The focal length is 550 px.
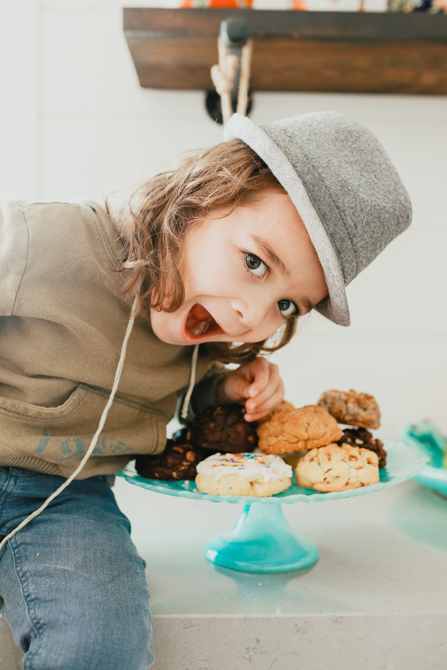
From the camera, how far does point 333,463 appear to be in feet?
2.25

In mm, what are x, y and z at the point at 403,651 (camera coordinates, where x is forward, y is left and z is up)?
(607, -198, -348)

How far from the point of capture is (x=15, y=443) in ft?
2.30

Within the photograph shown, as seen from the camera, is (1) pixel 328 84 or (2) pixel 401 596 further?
(1) pixel 328 84

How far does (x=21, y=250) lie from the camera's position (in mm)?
704

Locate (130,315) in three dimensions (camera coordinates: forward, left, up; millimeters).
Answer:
(791, 133, 28)

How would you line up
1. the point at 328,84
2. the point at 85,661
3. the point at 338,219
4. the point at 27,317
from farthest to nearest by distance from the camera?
the point at 328,84
the point at 27,317
the point at 338,219
the point at 85,661

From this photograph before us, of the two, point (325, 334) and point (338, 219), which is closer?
point (338, 219)

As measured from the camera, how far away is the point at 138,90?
123 cm

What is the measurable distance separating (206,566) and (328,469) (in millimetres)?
216

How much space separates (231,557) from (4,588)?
0.93 ft

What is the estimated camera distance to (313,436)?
2.43 ft

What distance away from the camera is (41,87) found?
123 centimetres

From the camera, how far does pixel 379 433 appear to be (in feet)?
4.21

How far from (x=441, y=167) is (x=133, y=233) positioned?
838 millimetres

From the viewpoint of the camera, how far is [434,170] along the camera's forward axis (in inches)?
49.5

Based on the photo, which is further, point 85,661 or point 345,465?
point 345,465

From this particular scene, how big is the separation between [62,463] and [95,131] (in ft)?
2.65

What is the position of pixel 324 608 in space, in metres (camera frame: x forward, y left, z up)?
(0.62, -0.11, -0.31)

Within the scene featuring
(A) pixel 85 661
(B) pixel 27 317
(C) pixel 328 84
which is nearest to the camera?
(A) pixel 85 661

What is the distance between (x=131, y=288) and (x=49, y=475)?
279mm

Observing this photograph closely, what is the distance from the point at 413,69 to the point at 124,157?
634mm

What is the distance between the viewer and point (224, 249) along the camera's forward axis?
2.21ft
